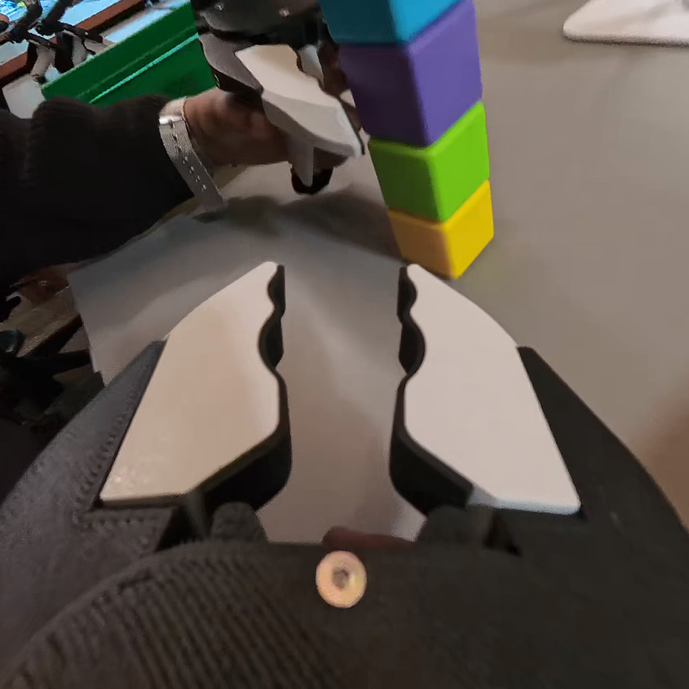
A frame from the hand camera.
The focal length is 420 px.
**Question:** Give the depth of point [256, 202] relative to the camera.
**Answer:** 0.352 metres

**Question:** I need the depth offset of point [35, 427] relative to point [307, 50], please.
**Answer:** 0.128 metres

**Question:** For this image, determine the depth of point [306, 80].
**Answer:** 0.181 metres

**Question:** How far apart, point to point, are point [549, 123] and point [46, 291]?
**Answer:** 2.065 metres

**Question:** camera to point [135, 160] distance pls
**Answer:** 0.308 metres

**Question:** Which is more close to camera, point [46, 291] or point [549, 123]?
**Answer:** point [549, 123]

